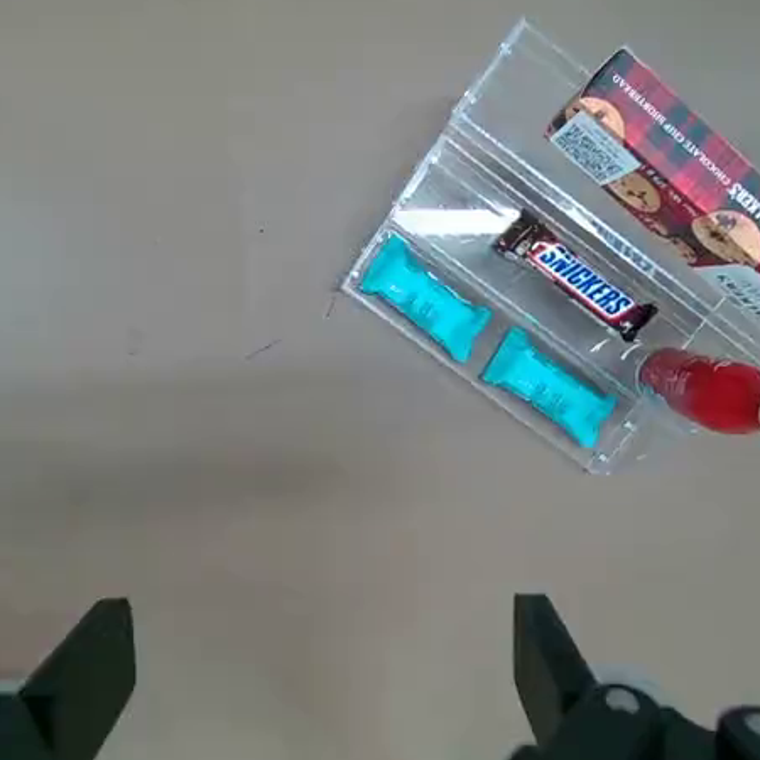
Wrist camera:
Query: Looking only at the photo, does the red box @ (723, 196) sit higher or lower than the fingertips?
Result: Higher
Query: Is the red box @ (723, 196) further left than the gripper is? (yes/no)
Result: No
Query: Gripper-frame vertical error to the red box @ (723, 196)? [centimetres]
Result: 13.0 up
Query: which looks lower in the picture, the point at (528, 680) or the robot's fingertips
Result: The point at (528, 680)
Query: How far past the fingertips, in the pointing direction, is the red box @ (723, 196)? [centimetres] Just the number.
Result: 24.7
